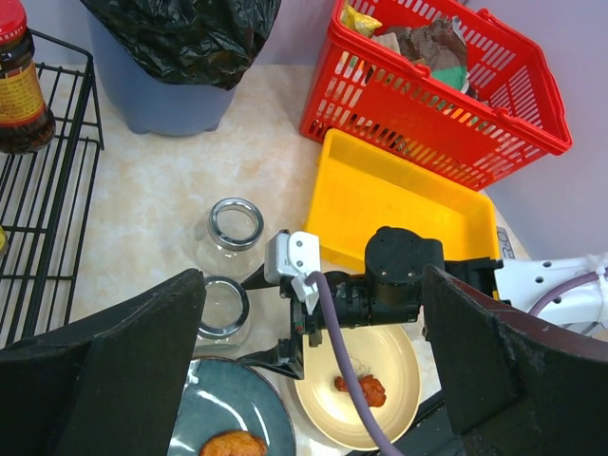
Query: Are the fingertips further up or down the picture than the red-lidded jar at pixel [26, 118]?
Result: Down.
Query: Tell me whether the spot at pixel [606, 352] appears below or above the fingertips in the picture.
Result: Below.
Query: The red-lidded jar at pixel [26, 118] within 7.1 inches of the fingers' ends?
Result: No.
